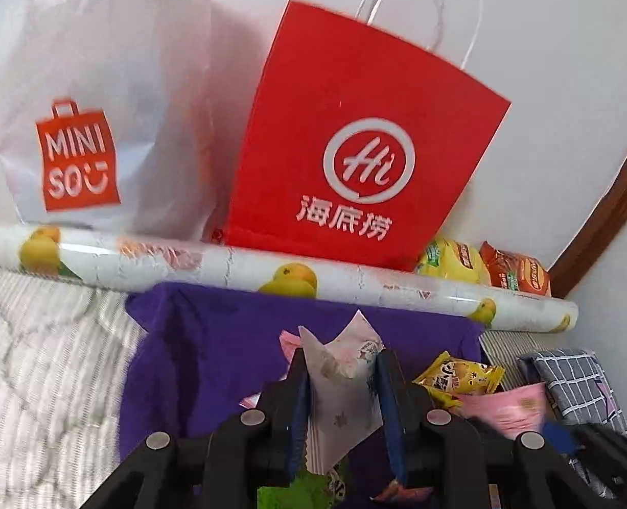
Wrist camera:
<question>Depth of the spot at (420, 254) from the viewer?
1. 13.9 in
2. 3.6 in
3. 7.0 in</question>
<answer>1. 13.9 in</answer>
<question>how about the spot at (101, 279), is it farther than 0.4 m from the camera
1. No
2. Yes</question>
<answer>1. No</answer>
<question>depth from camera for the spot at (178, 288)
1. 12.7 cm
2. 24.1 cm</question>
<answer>2. 24.1 cm</answer>
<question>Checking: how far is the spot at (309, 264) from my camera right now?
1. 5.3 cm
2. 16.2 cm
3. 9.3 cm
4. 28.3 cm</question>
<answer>4. 28.3 cm</answer>
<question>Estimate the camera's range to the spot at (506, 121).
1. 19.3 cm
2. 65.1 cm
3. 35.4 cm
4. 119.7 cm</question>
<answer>3. 35.4 cm</answer>
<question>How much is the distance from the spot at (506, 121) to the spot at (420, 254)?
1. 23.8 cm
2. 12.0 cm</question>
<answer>1. 23.8 cm</answer>
